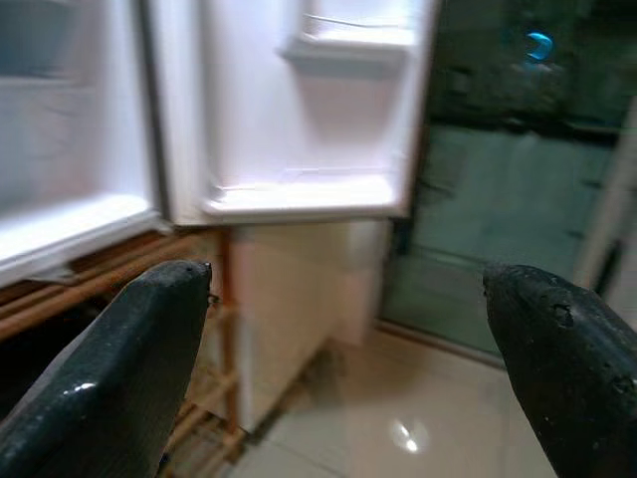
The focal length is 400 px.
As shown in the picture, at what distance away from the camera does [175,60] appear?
49.7 centimetres

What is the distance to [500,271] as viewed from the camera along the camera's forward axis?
9.6 cm

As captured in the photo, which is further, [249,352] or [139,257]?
[249,352]

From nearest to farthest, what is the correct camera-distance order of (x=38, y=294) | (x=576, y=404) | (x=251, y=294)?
(x=576, y=404) < (x=38, y=294) < (x=251, y=294)

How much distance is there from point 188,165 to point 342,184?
0.737ft

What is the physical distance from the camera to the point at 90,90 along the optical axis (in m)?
0.56

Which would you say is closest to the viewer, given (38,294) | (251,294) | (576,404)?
(576,404)

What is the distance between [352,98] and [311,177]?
12.8 cm

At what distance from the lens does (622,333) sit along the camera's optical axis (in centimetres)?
6.5

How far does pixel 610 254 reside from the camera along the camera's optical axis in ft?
3.15

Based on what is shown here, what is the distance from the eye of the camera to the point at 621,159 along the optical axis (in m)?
0.92

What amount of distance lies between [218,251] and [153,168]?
0.21 m

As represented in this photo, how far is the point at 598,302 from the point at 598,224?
1.08m

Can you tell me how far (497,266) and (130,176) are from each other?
0.58 meters

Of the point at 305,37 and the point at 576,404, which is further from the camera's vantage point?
the point at 305,37

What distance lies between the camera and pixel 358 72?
529 mm

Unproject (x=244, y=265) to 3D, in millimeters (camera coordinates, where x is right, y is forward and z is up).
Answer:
(-139, 742, -54)

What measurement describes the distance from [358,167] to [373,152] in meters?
0.03

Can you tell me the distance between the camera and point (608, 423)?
6.1 centimetres

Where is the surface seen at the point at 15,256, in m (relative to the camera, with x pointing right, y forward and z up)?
(-0.376, 0.497, -0.025)

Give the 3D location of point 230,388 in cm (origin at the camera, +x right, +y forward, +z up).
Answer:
(-19.1, 85.8, -32.3)

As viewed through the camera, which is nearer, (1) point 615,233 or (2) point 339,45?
(2) point 339,45

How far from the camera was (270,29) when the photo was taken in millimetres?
504
